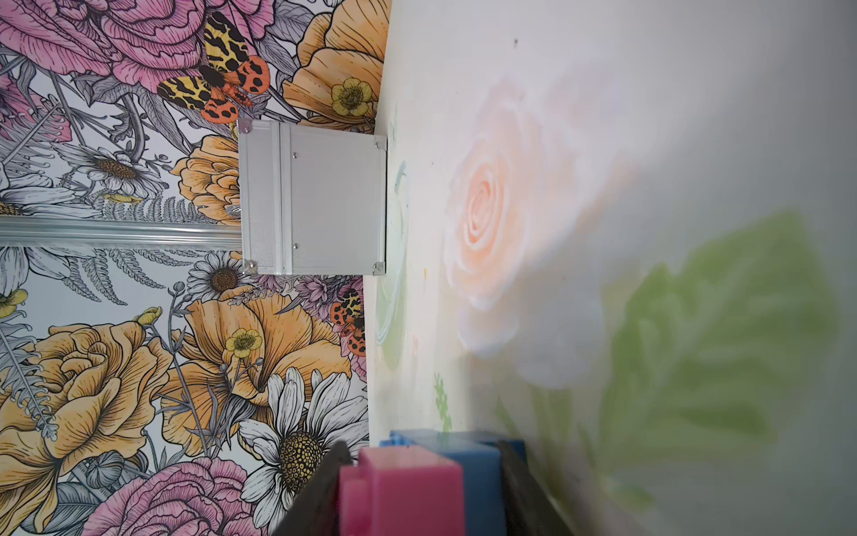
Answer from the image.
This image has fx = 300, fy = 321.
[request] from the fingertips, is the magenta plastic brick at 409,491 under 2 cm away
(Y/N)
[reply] N
